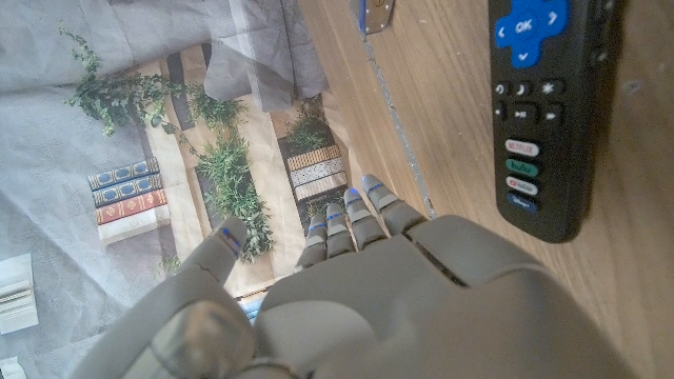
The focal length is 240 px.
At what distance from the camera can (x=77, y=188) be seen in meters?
0.49

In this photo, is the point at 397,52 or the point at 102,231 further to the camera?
the point at 102,231

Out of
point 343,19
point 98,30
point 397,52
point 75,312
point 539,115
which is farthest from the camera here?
point 98,30

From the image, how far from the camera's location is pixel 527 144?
11.0cm

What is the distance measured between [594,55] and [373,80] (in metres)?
0.24

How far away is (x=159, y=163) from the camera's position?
0.50 meters

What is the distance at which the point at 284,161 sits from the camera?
516mm

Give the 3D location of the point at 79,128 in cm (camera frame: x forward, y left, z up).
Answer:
(49.5, 52.9, 12.7)

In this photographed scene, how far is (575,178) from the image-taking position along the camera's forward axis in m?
0.10

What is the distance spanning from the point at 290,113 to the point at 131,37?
1.336 ft

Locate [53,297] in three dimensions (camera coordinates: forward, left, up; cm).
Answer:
(46.7, 55.1, -18.7)

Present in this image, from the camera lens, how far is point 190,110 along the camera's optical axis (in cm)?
50.0

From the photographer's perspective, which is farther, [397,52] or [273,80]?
[273,80]

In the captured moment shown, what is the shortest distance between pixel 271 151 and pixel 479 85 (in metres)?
0.43

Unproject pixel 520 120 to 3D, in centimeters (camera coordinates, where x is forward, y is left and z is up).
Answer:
(10.9, -8.7, 3.2)

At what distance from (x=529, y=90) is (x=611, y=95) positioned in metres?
0.03

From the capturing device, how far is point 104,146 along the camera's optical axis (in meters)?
0.50

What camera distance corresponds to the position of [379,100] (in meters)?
0.31

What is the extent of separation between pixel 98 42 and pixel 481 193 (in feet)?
2.64

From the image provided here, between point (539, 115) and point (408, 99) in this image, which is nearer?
point (539, 115)

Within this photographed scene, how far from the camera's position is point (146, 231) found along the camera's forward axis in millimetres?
488

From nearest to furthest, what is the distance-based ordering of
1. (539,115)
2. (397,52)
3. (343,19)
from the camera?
(539,115) < (397,52) < (343,19)

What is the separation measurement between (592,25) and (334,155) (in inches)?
18.23
